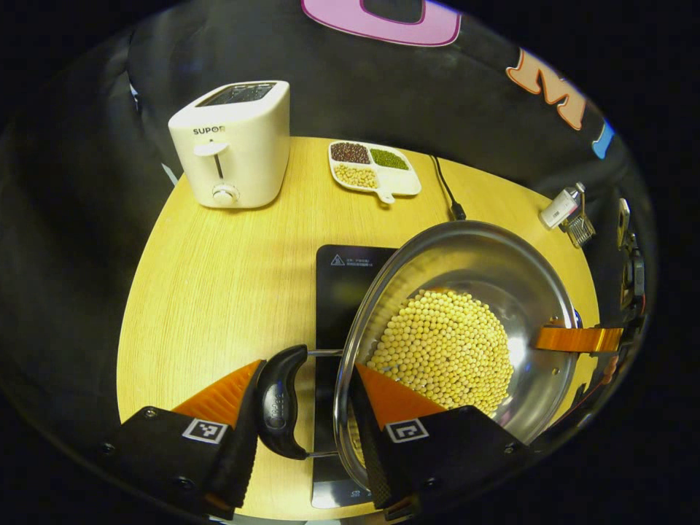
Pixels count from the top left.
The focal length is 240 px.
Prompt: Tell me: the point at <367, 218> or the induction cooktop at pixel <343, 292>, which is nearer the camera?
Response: the induction cooktop at pixel <343, 292>

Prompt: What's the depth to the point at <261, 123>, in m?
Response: roughly 0.19 metres

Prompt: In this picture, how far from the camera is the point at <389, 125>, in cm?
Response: roughly 39 centimetres

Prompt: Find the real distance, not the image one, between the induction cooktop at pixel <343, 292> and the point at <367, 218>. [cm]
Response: roughly 16 centimetres

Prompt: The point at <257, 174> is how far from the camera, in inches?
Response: roughly 9 inches

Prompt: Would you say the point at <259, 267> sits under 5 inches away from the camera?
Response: nope

